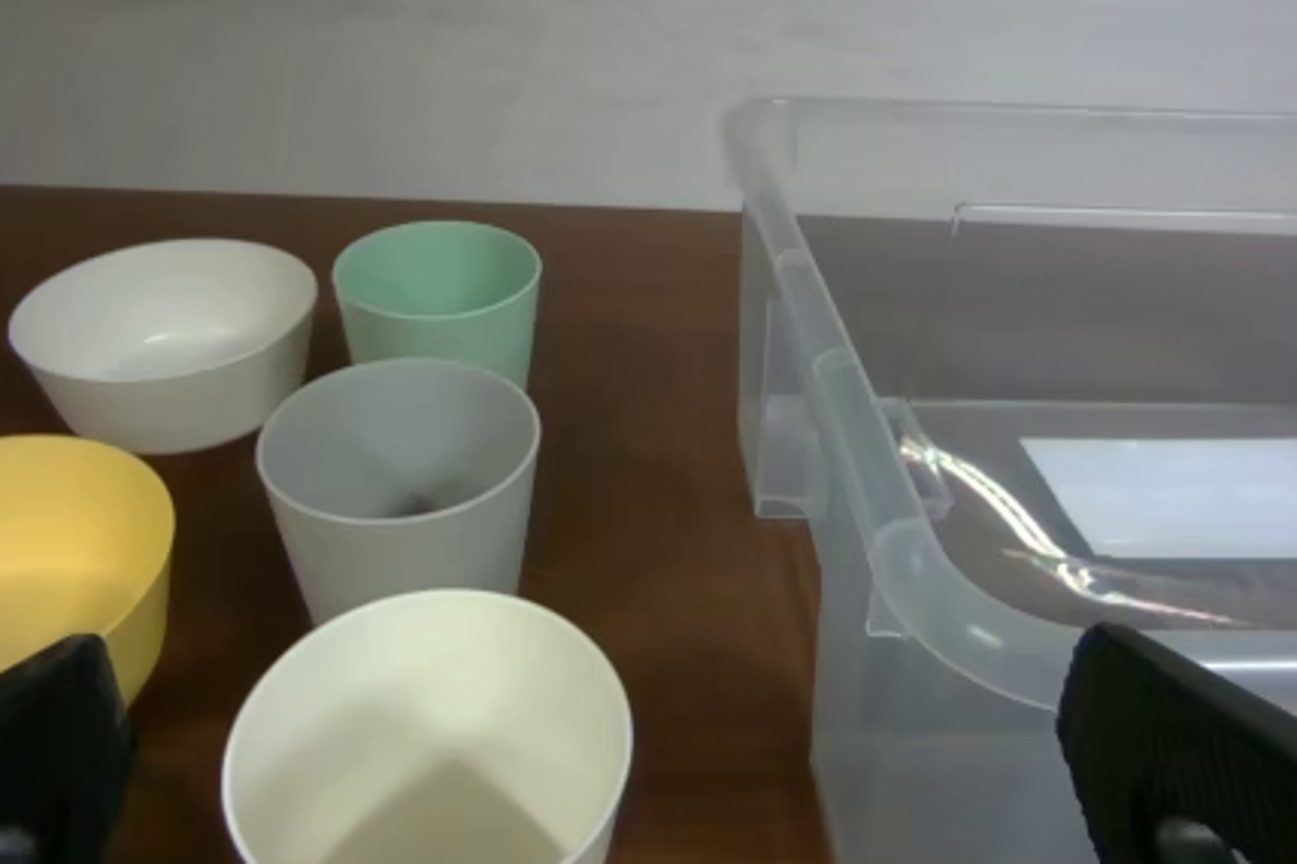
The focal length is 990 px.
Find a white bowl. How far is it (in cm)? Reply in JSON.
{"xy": [162, 331], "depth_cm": 45.1}
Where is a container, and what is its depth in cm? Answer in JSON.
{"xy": [1159, 347], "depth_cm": 42.5}
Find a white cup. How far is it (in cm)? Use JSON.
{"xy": [431, 729], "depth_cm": 23.2}
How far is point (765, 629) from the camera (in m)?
0.329
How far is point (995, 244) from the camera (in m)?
0.402
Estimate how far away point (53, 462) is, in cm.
32.5
